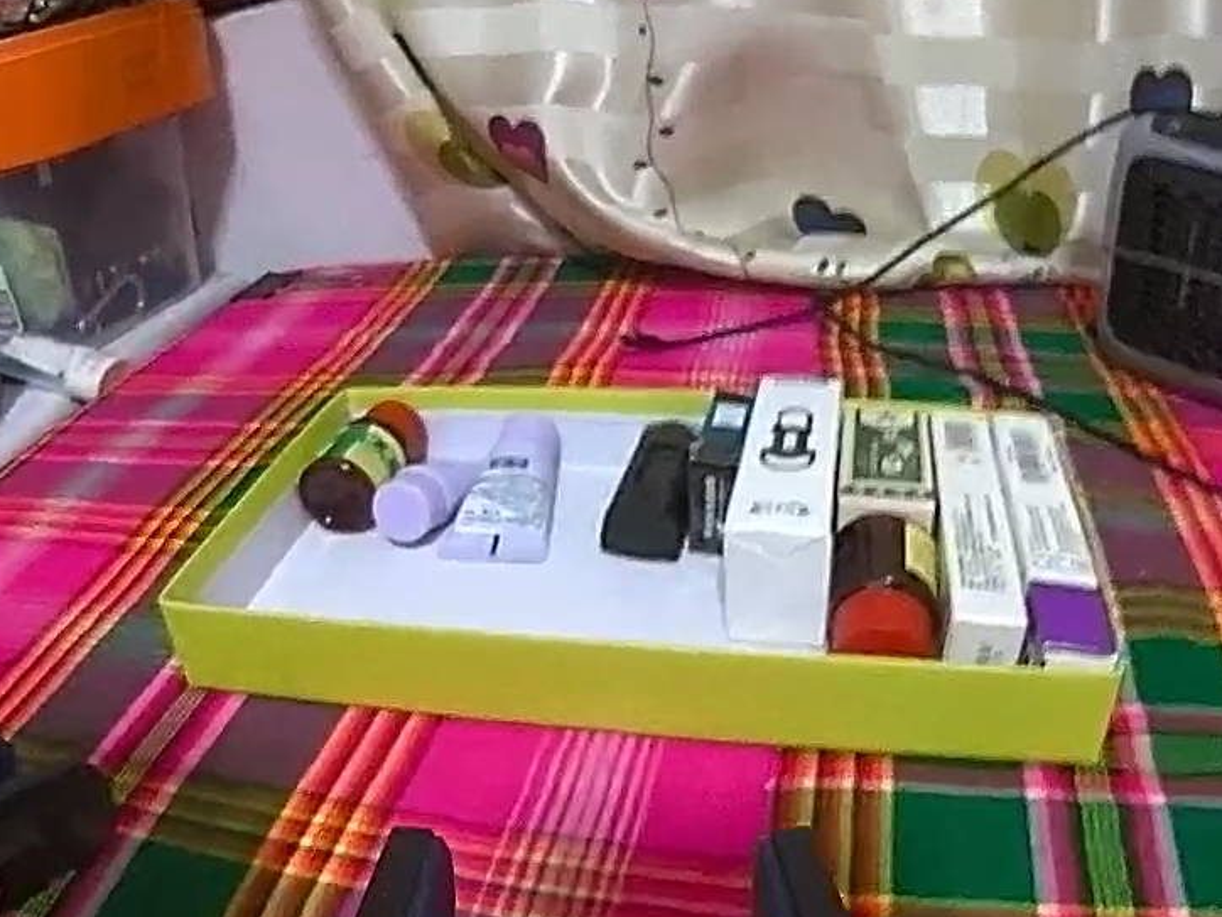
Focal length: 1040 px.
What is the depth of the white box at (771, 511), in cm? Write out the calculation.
Actual size ≈ 3.0 cm
Edge pixels: (727, 508), (833, 516)
Size in pixels = √((833 − 727)² + (516 − 508)²) = 106 px
Distance = focal length × actual size / size in pixels = 1040 × 3.0 / 106 = 29.4 cm
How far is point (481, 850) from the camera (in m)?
0.256
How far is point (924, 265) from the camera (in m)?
0.559
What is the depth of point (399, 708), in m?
0.301
